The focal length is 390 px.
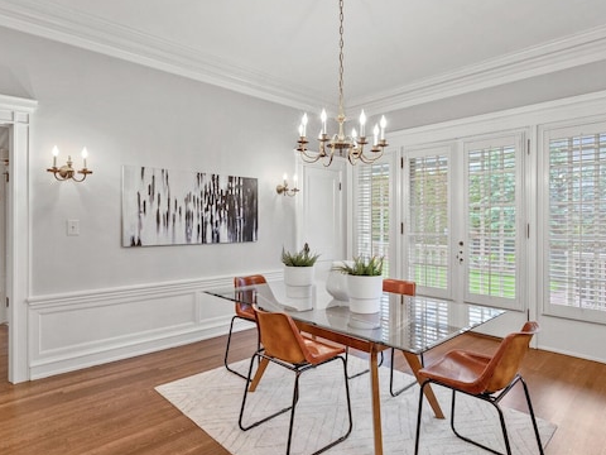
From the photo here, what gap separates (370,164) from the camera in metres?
5.26

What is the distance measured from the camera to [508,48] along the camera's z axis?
365cm

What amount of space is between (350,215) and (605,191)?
2.95 m

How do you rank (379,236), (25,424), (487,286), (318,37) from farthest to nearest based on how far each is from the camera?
(379,236), (487,286), (318,37), (25,424)

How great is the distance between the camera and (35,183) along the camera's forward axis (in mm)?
3193

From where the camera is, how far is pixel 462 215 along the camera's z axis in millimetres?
4348

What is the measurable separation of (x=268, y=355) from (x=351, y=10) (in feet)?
8.65

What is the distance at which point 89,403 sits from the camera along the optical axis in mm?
2807

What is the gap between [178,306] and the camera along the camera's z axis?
13.2 ft

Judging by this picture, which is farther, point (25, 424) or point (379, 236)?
point (379, 236)

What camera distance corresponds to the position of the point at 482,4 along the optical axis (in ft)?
9.57

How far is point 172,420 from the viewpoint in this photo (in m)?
2.57

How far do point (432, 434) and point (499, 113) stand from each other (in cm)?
323

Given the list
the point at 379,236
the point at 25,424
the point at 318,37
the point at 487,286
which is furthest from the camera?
the point at 379,236

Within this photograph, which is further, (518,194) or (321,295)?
(518,194)

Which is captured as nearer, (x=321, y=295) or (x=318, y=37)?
(x=321, y=295)

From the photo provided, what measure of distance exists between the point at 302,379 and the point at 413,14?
3.06 metres

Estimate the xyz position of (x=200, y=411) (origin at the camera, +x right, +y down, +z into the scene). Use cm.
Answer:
(-69, 124, 267)

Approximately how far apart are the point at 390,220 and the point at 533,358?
85.7 inches

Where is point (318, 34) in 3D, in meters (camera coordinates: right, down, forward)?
(0.14, -1.71, 3.45)

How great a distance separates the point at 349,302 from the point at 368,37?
2.42m

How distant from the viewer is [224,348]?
3.93 meters

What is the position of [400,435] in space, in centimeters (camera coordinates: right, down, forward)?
(59, 125, 236)
